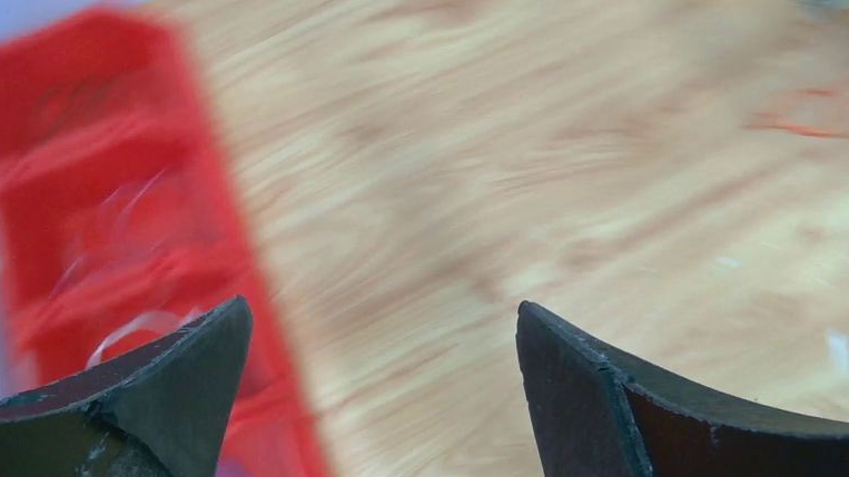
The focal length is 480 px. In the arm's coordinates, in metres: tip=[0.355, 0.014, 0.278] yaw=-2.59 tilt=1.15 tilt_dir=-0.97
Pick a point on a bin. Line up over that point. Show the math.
Bin: pixel (50, 184)
Spot straight below the gripper: (410, 354)
Offset right in the image ≈ -0.295 m
Offset up in the image ≈ 0.131 m
Image right, in the arm's axes = (cos(yaw), sin(yaw)) = (cos(-2.59), sin(-2.59)) = (-0.852, -0.524)
Image up, in the arm's axes = (-sin(yaw), cos(yaw)) = (0.524, -0.852)
Move = offset right × image right + offset up × image up = -0.295 × (-0.852, -0.524) + 0.131 × (0.524, -0.852) = (0.320, 0.043) m
Goal = tip + move = (0.355, 0.014) + (0.320, 0.043) = (0.675, 0.057) m
Length of the move = √(0.320² + 0.043²) = 0.323 m
Lined up to begin with (within 0.02 m)? 0.323 ≥ 0.02, so no
